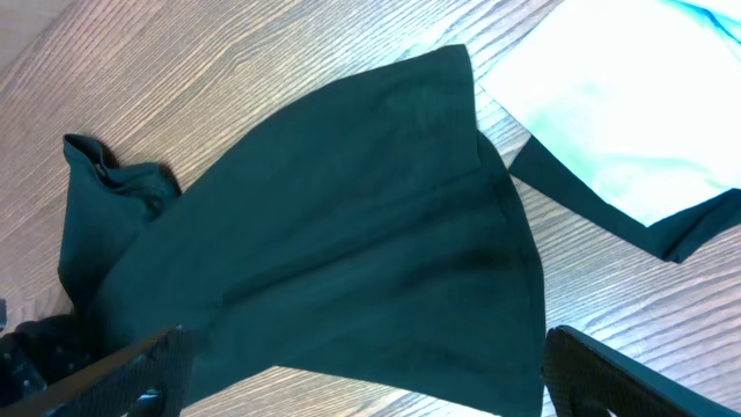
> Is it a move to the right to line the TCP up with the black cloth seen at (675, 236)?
yes
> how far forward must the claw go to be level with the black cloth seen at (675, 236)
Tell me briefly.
Looks like 7.3 in.
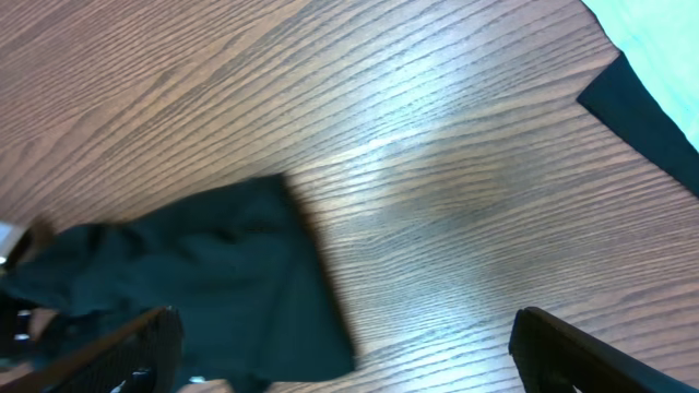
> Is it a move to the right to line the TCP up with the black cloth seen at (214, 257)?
no
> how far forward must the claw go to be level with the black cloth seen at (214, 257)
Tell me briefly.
Looks like 7.2 in.
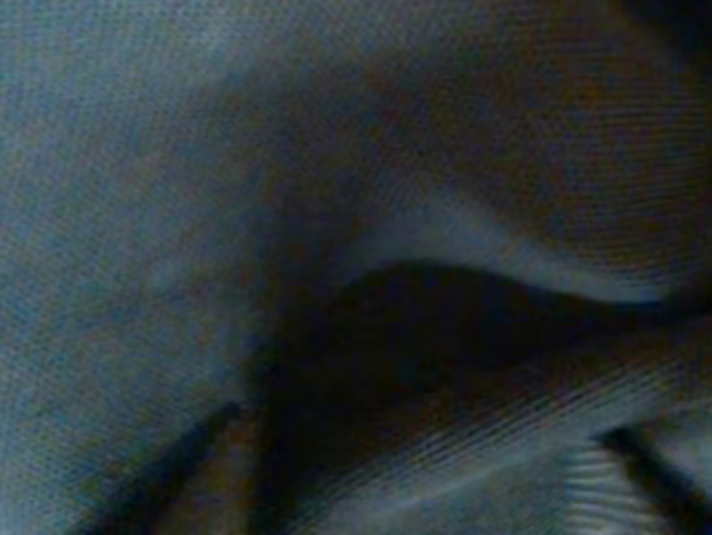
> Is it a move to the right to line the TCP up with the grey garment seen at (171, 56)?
no
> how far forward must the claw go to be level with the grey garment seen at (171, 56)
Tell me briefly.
Looks like 0.2 in.
